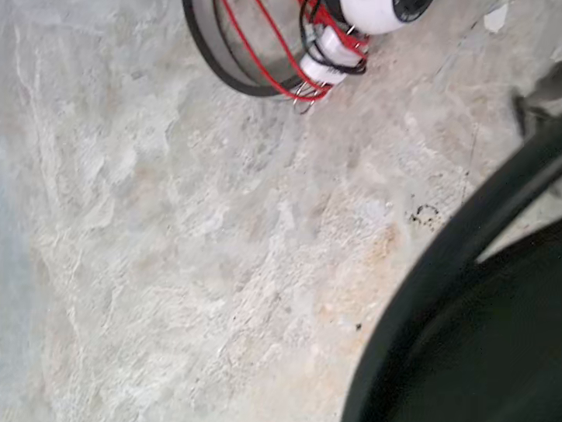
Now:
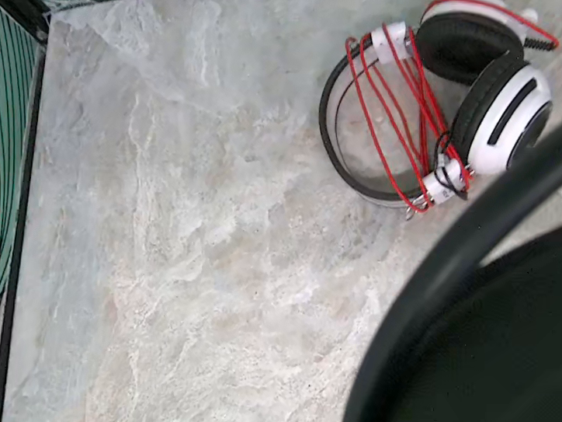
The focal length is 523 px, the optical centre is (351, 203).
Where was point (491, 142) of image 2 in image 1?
out of view
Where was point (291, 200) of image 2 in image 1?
[185, 115]
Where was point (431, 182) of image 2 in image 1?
[308, 63]
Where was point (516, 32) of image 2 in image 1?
out of view
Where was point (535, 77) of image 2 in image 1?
out of view
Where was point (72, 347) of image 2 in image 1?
[19, 310]
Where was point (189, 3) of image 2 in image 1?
out of view
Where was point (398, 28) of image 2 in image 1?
out of view
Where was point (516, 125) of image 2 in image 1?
out of view
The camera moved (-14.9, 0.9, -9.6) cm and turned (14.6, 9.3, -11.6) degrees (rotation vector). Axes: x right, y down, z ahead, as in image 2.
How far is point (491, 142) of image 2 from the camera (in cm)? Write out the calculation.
In image 1: out of view, so can't triangulate
Estimated depth ≈ 43.6 cm
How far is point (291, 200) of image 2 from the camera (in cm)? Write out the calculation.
In image 1: (185, 115)
Lens distortion: small
Without the rotation = (185, 115) rotated by (-14.6, -9.3, 11.6) degrees = (99, 205)
Parallax in x = 99 − 291 = -192 px
Pixels from centre = 99 − 351 = -252 px
Depth = (focal length × move right − pixels from centre × move ahead) ÷ parallax = (523 × (-14.9) − (-252) × (-9.6)) ÷ (-192) = (-7792.7 − 2419.2) ÷ (-192) = -10211.9 ÷ (-192) = 53.2 cm
